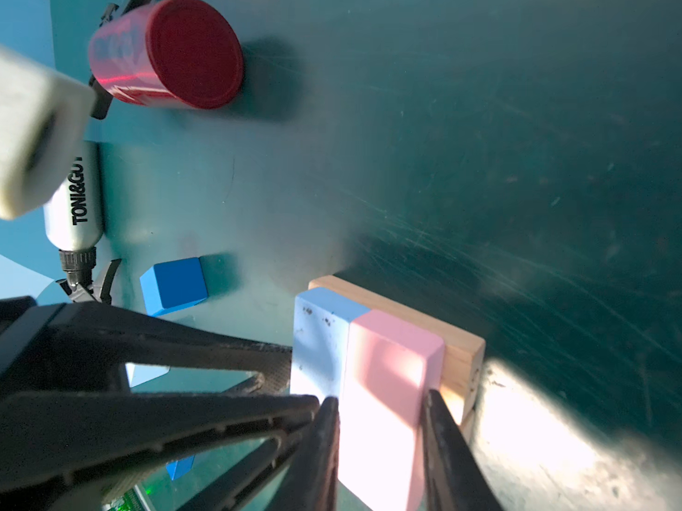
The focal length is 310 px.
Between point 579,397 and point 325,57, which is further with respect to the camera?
point 325,57

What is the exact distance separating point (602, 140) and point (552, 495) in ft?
0.339

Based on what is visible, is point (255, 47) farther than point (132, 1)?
No

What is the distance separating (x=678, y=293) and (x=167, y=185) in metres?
0.302

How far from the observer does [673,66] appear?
0.210ft

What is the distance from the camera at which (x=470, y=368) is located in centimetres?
9.8

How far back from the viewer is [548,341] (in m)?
0.092

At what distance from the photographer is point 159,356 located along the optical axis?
13.2 cm

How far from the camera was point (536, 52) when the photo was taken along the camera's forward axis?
8.2cm

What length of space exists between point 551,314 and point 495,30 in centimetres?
8.4

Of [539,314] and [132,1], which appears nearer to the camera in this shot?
[539,314]

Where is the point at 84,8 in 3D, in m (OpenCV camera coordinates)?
(-0.279, -0.255, 0.356)

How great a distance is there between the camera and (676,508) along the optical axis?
7.8 cm

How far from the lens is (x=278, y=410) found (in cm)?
10.3

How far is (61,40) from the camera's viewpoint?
435mm

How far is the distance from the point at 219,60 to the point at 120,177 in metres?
0.239

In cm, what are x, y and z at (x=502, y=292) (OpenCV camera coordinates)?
(5.4, 1.1, 9.9)
